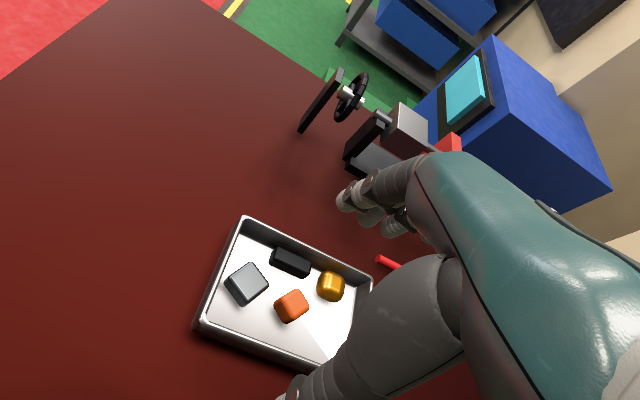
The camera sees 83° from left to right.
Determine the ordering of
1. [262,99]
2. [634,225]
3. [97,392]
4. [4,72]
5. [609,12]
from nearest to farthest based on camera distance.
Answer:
[97,392]
[262,99]
[4,72]
[609,12]
[634,225]

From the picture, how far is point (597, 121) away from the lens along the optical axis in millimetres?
1828

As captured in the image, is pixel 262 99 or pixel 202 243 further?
pixel 262 99

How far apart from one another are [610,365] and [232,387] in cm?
51.2

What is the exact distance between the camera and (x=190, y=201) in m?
0.589

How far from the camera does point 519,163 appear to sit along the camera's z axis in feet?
4.876

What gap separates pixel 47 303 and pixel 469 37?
112.20 inches

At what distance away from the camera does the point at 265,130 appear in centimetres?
75.3

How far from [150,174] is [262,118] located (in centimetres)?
27.4

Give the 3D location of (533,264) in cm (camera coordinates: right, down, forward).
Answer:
(4.4, 1.3, 7.5)

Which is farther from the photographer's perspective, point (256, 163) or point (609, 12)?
point (609, 12)

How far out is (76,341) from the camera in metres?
0.427

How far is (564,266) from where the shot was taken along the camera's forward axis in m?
0.072

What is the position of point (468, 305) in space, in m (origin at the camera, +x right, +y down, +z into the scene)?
(0.034, 0.024, 0.082)

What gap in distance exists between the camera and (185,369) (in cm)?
47.0

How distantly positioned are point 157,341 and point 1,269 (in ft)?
0.644

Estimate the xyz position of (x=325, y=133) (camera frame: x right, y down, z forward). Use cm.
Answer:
(1.3, -15.5, 84.9)

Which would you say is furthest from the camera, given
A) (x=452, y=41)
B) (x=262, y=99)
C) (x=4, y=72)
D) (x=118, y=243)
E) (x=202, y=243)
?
(x=452, y=41)

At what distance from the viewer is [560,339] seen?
65mm

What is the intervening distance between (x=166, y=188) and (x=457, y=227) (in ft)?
1.825

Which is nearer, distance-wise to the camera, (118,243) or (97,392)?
(97,392)

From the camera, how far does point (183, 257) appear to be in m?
0.539

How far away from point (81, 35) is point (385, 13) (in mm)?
2386
